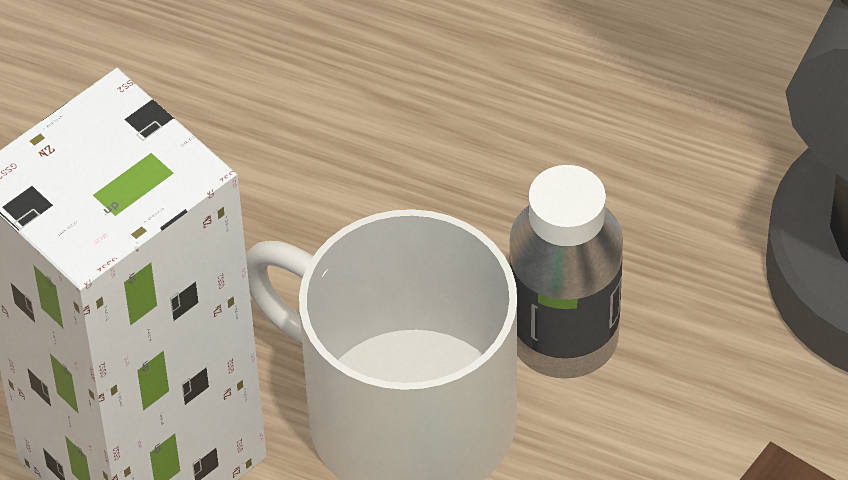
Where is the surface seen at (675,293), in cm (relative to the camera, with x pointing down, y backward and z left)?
(2.2, -152.4, -10.4)

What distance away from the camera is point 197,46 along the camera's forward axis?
1605mm

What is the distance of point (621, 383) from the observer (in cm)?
149.9

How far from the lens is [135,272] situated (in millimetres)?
1316

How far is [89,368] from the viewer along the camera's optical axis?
1.34m

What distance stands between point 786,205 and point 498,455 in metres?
0.16

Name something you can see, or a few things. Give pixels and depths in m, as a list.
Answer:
- box [125, 297]: 1.322 m
- mug [401, 330]: 1.511 m

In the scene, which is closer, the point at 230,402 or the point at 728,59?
the point at 230,402

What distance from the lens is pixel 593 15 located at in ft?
5.28

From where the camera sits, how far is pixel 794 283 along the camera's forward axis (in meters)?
1.49

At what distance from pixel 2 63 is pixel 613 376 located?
1.017ft

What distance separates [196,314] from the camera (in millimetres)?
1367

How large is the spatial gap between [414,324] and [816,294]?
16.5 centimetres

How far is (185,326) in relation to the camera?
1366 mm

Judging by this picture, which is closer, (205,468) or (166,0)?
(205,468)

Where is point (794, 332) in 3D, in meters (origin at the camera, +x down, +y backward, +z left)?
(0.038, -1.505, -0.152)

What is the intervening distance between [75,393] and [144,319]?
0.163 feet
